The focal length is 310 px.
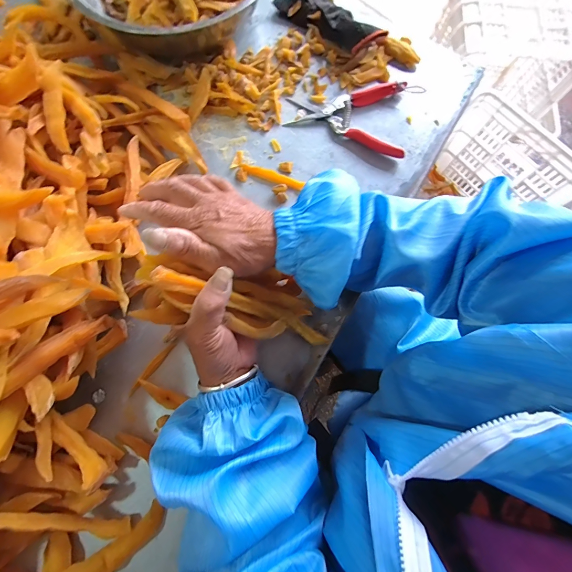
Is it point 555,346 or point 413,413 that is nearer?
point 555,346

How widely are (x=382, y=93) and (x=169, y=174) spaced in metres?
0.34

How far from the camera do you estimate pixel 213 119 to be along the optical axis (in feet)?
1.51

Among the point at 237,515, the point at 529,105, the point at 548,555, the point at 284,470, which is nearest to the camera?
the point at 548,555

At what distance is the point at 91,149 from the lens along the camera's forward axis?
1.213 ft

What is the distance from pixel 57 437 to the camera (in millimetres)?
300

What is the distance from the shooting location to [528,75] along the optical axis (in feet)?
3.27

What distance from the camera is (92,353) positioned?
1.085 feet

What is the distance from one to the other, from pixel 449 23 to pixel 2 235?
46.85 inches

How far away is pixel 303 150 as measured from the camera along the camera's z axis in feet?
1.47

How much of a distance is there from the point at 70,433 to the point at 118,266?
0.582 ft

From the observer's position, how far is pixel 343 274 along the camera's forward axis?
27.1 centimetres

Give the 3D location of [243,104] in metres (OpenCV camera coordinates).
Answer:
(-0.061, -0.260, 0.447)

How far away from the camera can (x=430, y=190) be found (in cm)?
94.5

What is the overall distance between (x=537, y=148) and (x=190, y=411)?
0.89 meters

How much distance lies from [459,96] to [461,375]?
45.3 centimetres

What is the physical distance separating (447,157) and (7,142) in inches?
37.96

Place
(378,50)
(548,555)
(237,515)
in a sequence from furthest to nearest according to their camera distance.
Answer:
(378,50), (237,515), (548,555)

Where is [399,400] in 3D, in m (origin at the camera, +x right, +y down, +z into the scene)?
(0.119, 0.120, 0.326)

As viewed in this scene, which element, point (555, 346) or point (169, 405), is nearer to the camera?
point (555, 346)

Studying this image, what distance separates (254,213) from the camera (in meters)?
0.30

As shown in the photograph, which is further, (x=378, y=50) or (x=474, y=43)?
(x=474, y=43)

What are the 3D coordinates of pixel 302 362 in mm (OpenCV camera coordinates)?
(19, 92, 374)
